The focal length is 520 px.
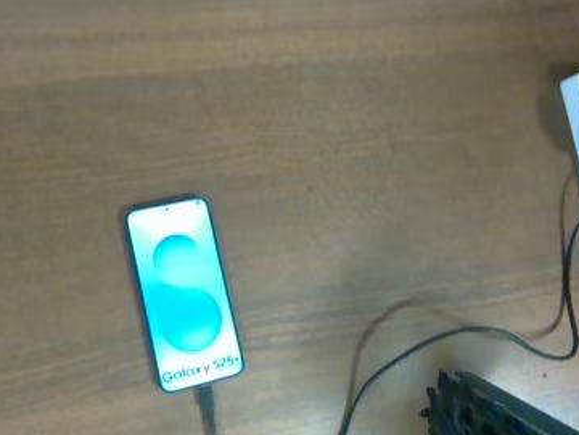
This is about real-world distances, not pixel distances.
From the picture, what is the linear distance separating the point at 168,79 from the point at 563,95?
46.2 centimetres

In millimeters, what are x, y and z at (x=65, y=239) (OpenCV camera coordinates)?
(-193, 19, 426)

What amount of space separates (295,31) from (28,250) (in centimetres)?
34.1

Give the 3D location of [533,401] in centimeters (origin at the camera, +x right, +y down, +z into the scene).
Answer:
(24.1, 18.5, 57.1)

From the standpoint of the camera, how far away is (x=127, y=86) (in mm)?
469

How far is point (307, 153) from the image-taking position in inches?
20.71

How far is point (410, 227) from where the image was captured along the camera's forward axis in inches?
21.81

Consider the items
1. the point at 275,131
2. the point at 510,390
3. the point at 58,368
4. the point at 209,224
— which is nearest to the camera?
the point at 58,368

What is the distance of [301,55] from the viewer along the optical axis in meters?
0.54

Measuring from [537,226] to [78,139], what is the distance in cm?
48.9

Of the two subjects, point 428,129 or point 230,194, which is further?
point 428,129

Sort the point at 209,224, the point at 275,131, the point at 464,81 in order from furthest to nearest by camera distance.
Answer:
the point at 464,81, the point at 275,131, the point at 209,224

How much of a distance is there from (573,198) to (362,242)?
26.7 cm

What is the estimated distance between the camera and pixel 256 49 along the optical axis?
525 mm

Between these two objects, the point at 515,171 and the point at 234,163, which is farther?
the point at 515,171

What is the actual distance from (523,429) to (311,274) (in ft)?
1.40

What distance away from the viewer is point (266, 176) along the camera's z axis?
506 mm

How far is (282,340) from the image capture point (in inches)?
19.03

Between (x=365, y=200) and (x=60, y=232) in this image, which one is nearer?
(x=60, y=232)

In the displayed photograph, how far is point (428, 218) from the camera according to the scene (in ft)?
1.85

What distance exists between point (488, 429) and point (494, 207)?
1.780ft

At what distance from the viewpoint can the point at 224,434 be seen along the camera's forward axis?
450 millimetres

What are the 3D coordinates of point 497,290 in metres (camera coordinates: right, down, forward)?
(0.210, 0.075, 0.578)
